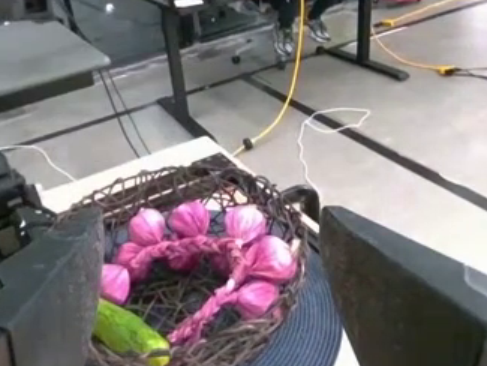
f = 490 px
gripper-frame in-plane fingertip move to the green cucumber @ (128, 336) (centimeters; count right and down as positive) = [-5.5, 29.2]
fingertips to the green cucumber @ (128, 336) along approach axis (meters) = 0.284
